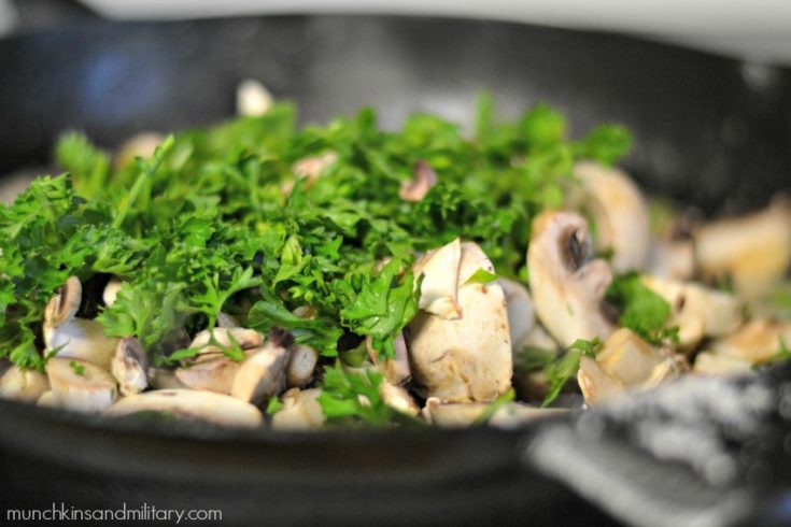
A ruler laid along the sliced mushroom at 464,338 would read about 3.7 cm.
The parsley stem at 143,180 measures 0.2 cm across.
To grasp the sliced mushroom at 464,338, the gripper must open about 2.4 cm.
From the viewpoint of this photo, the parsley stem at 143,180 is 37.4 cm away.
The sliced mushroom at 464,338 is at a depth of 35.4 cm.
